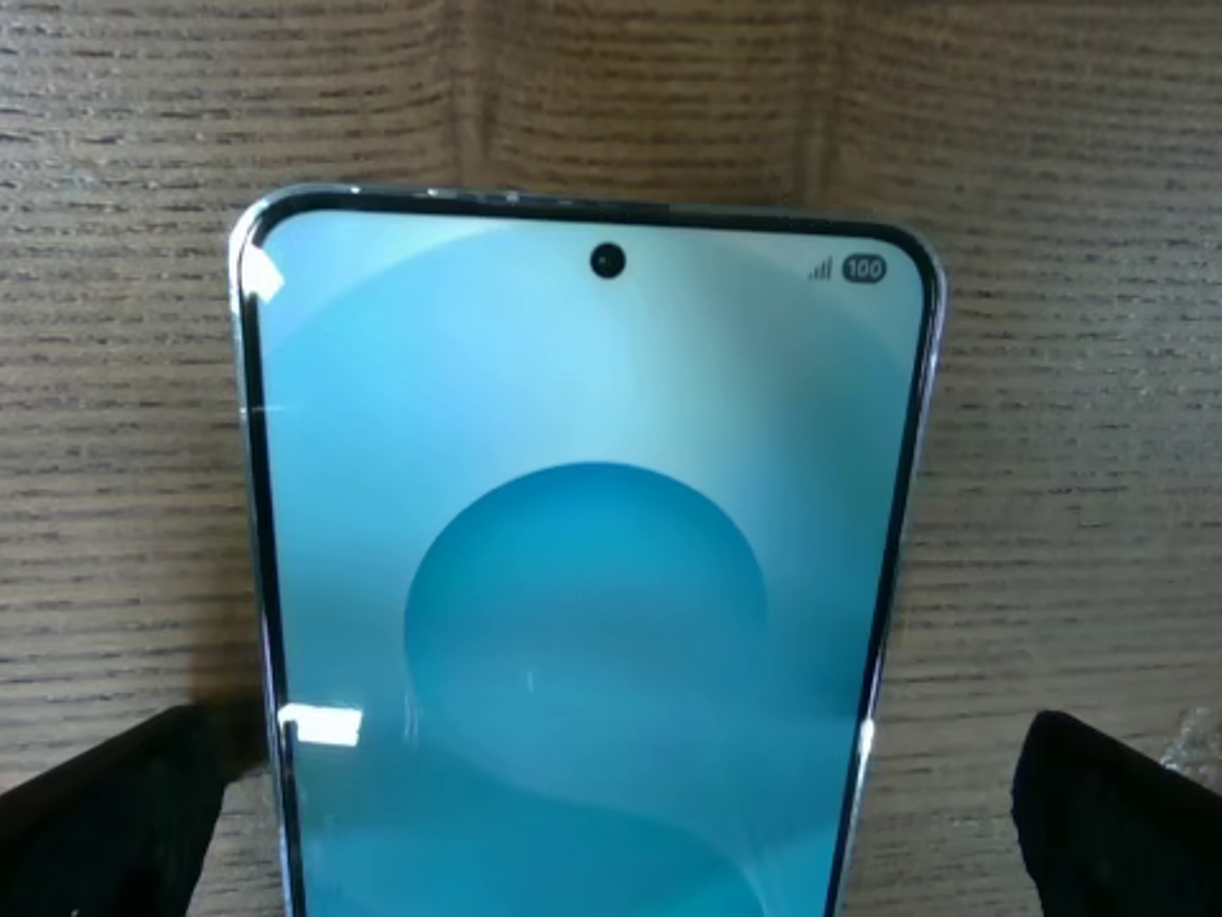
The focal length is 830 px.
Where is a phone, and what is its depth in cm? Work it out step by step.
Location: (586, 393)
Endpoints: (255, 551), (897, 551)
Size in pixels = 897 - 255 = 642 px
Actual size ≈ 7.0 cm
Depth = focal length × actual size / size in pixels = 830 × 7.0 / 642 = 9.0 cm
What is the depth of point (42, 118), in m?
0.08
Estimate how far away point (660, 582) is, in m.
0.09
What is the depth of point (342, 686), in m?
0.09
